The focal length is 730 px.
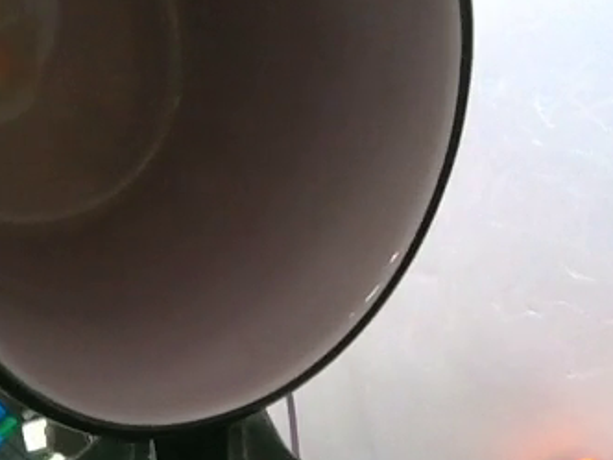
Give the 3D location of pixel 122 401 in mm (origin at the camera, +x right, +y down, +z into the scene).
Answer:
(-29, 27, 110)

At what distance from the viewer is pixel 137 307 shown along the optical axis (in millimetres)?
140

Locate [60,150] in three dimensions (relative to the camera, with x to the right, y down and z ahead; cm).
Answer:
(-5.7, -1.8, 16.3)

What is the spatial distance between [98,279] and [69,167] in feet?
0.107

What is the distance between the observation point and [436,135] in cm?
12.6

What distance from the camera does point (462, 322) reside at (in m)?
0.824

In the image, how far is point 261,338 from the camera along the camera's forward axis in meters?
0.130

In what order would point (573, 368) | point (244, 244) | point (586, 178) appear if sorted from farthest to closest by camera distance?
point (573, 368) > point (586, 178) > point (244, 244)

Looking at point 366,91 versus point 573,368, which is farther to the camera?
point 573,368

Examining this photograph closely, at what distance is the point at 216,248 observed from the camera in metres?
0.150

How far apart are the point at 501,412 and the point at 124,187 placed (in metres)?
0.758

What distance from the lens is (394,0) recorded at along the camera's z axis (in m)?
0.127

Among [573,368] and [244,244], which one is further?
[573,368]

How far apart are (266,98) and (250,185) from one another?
0.018 m

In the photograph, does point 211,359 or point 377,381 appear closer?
point 211,359

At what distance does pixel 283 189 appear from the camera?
149mm

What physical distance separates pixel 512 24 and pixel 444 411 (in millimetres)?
421

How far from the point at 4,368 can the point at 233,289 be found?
0.057 metres

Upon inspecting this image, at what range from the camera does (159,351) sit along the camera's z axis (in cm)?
12.7

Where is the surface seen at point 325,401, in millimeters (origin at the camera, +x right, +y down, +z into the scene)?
(23, 209, 879)

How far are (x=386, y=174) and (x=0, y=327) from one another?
0.071m

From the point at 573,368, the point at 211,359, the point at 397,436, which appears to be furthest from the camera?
the point at 397,436

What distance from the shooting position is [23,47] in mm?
154
